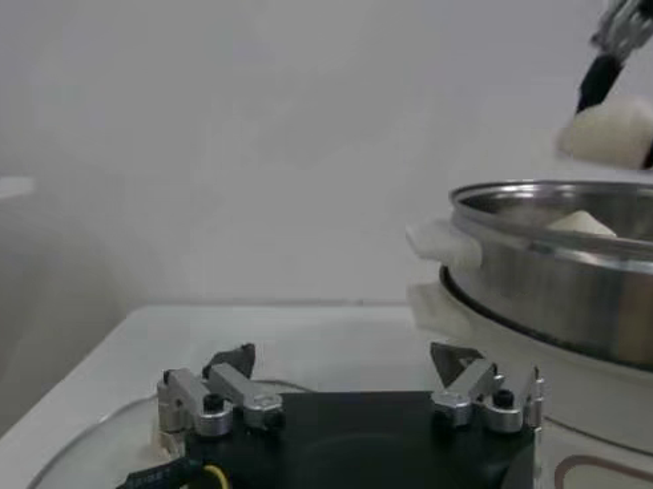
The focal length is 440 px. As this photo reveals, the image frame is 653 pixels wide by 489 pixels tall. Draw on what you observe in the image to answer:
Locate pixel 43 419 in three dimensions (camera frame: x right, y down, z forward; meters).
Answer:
(-0.284, 0.175, 0.429)

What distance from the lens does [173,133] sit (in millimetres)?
638

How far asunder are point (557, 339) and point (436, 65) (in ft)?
1.505

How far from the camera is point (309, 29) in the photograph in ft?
1.964

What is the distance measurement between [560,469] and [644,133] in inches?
9.18

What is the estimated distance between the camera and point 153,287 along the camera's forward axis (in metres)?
0.704

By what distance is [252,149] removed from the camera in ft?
2.110

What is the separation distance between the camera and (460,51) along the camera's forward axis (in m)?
0.604

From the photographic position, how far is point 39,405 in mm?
450

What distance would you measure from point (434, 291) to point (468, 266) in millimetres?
68

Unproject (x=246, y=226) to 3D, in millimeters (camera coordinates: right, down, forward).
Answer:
(-124, -28, 675)

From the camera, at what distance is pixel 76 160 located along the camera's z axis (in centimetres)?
65.0

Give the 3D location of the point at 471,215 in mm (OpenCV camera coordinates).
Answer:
(107, -21, 323)

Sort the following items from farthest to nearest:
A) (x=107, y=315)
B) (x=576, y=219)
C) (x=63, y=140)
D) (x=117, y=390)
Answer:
1. (x=107, y=315)
2. (x=63, y=140)
3. (x=117, y=390)
4. (x=576, y=219)

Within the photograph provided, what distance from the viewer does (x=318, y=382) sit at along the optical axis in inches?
19.45

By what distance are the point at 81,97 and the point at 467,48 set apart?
21.72 inches

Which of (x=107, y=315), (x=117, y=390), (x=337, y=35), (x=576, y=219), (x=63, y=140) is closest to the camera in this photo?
(x=576, y=219)

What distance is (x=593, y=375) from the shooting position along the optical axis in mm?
260

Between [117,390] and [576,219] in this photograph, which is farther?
[117,390]

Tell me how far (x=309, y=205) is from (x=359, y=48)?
0.231m

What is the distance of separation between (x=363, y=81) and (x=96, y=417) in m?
0.526

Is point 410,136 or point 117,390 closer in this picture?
point 117,390
